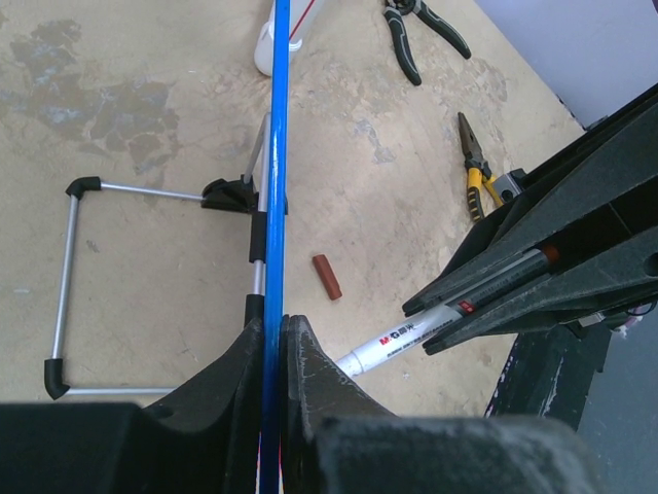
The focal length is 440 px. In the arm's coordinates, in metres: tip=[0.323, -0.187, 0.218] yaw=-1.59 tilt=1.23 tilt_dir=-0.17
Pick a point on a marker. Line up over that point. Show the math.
Marker: at (396, 338)
Spot straight below the gripper: (182, 372)
Gap right in the image ≈ 0.049 m
Gap up in the image ≈ -0.001 m
Image right, in the arm's axes = (cos(yaw), sin(yaw)) = (cos(-1.59), sin(-1.59)) = (-0.019, -1.000)
Image up, in the arm's axes = (-sin(yaw), cos(yaw)) = (1.000, -0.019)
Move = gap right * image right + gap up * image up = 0.049 * (-0.019, -1.000) + (-0.001) * (1.000, -0.019) = (-0.002, -0.049) m
Goal = tip + move = (0.323, -0.187) + (-0.002, -0.049) = (0.321, -0.236) m
Distance to move = sqrt((-0.002)^2 + (-0.049)^2) = 0.049 m
Lined up to begin with (within 0.02 m)? 0.049 >= 0.02, so no
